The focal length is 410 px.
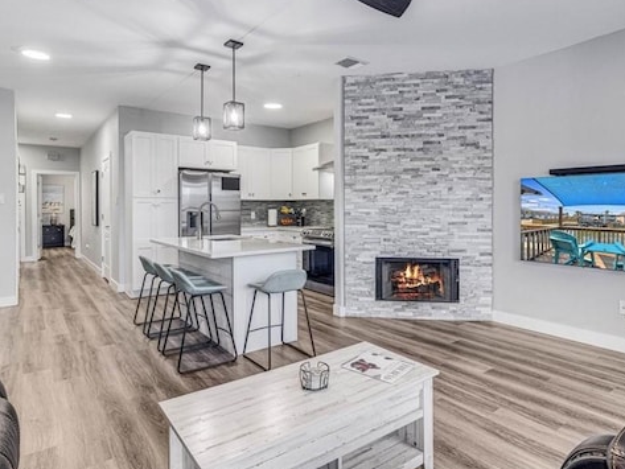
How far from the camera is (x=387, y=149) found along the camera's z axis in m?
4.59

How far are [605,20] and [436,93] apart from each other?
1.62m

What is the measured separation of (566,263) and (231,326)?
9.91 ft

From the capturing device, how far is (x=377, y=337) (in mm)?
3947

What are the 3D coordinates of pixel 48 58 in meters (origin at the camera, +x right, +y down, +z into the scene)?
(-2.56, -1.71, 4.06)

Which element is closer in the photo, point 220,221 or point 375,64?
point 375,64

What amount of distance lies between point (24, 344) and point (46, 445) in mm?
2011

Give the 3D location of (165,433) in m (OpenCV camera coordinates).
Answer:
(-0.81, 1.11, 2.37)

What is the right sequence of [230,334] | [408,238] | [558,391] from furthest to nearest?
[408,238] > [230,334] > [558,391]

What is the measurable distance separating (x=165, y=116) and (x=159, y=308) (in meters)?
2.93

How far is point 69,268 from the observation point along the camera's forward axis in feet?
27.2

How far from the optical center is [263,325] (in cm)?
370

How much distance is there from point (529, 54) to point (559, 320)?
2.56 meters

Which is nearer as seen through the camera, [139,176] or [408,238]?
[408,238]

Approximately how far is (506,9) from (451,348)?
2.77 metres

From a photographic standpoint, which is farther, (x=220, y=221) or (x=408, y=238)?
(x=220, y=221)

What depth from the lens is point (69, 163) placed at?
9959mm

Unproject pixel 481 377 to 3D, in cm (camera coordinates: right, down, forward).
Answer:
(124, 104, 299)

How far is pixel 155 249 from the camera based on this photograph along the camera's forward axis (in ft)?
19.2

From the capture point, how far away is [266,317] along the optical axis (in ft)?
12.2

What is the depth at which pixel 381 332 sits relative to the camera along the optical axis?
13.5 feet

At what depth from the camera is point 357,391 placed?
1.74m

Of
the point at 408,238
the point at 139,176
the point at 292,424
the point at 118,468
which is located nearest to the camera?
the point at 292,424
